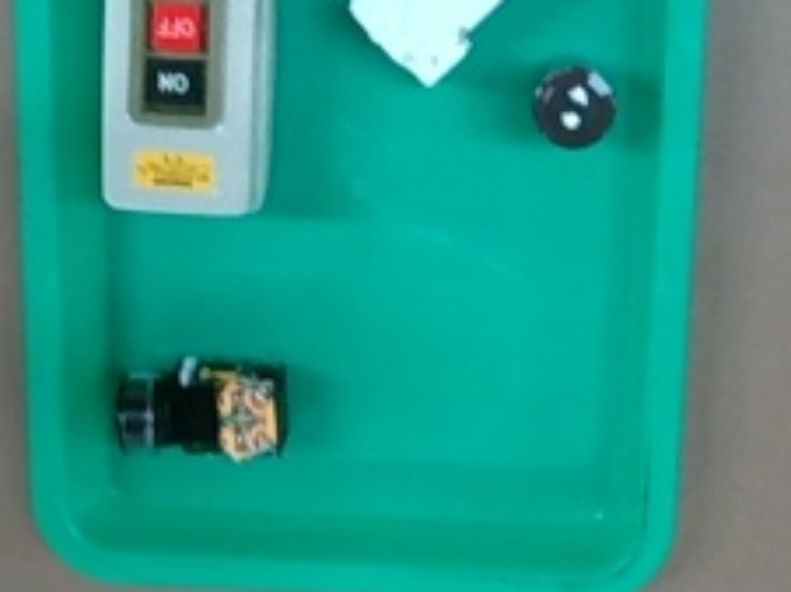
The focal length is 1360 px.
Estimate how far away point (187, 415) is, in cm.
54.8
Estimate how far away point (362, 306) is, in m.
0.566
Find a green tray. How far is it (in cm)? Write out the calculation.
Pixel: (470, 288)
Edges: (23, 172), (695, 184)
Apparent span = √((695 − 23)² + (184 − 172)²) = 672 px
True span ≈ 26.2 cm
Distance = focal length × true span / apparent span = 1360 × 26.2 / 672 = 53.0 cm
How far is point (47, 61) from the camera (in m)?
0.524
